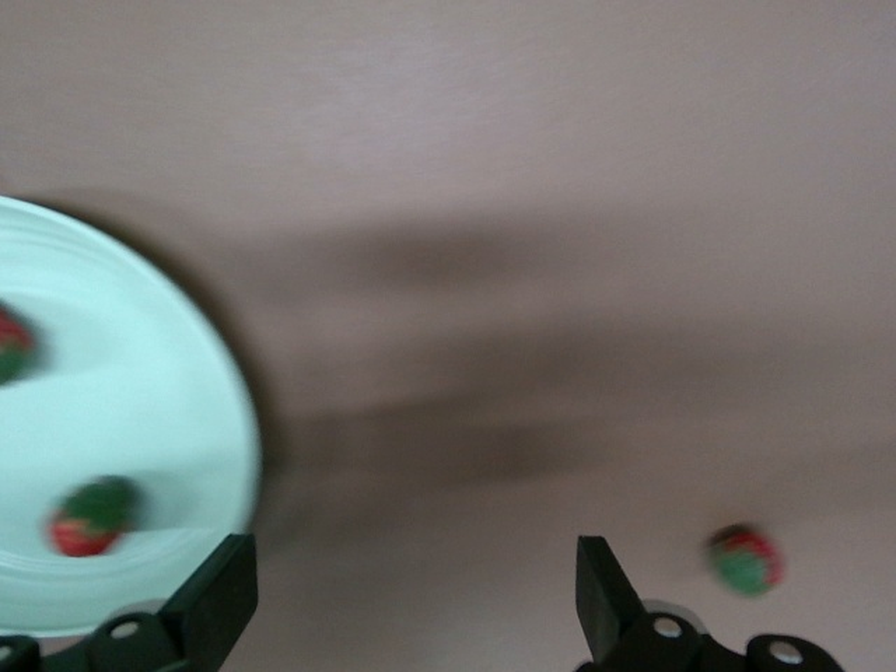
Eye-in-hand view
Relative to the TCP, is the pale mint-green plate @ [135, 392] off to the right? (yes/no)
No
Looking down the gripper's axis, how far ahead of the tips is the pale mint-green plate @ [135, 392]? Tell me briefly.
Looks like 0.077 meters.
